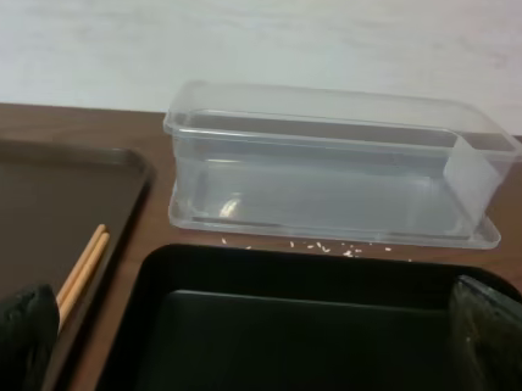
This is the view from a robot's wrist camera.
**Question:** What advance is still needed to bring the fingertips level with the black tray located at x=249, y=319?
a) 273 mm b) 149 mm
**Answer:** b)

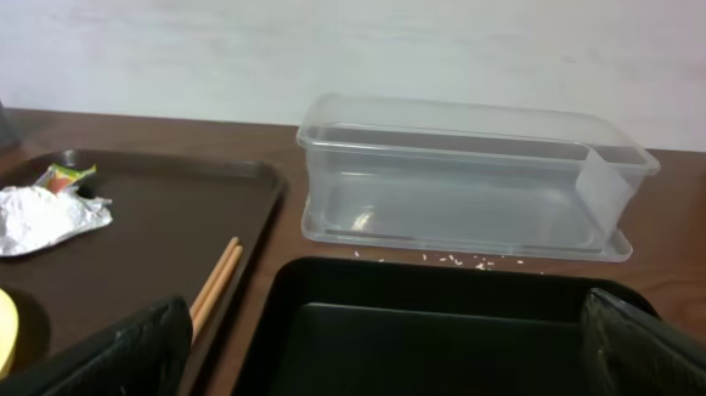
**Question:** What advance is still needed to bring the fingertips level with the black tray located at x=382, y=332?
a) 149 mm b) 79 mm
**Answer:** a)

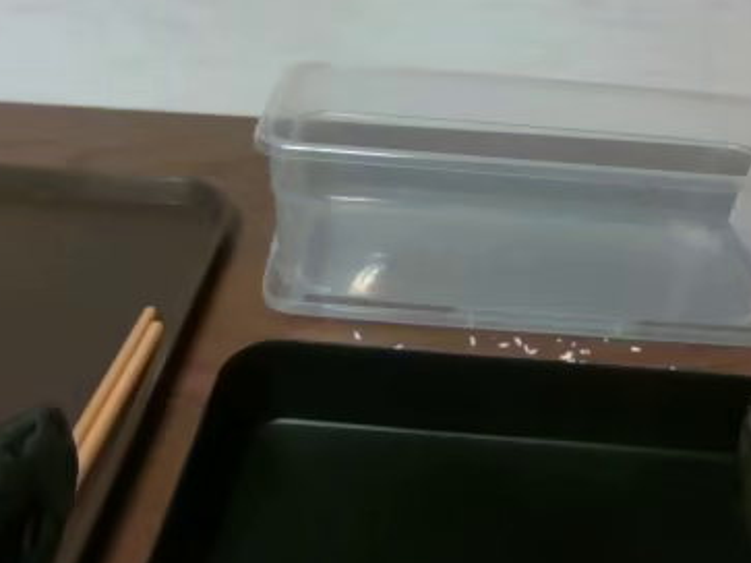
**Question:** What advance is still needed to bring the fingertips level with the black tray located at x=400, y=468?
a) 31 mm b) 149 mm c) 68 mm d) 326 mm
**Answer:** b)

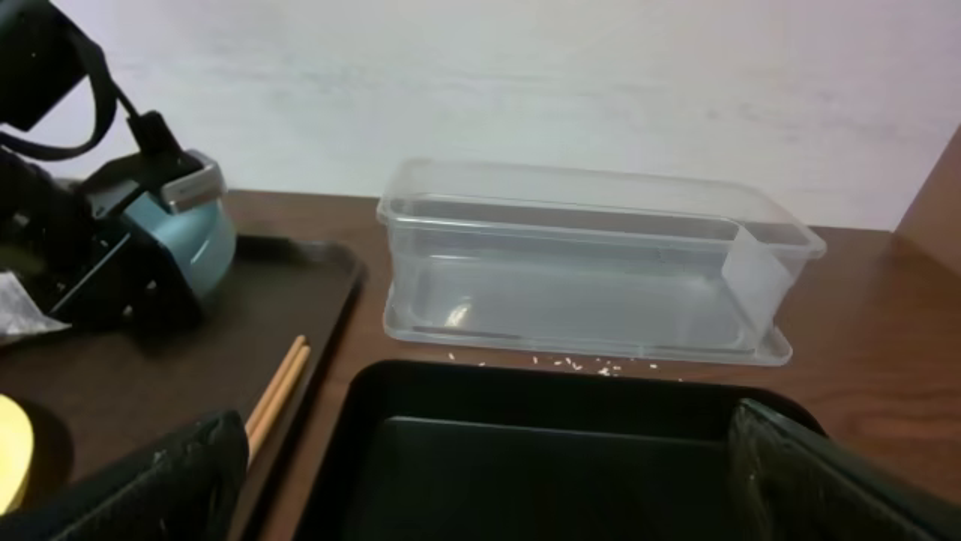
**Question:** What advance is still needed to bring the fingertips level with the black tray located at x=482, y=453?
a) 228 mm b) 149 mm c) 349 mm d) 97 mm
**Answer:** b)

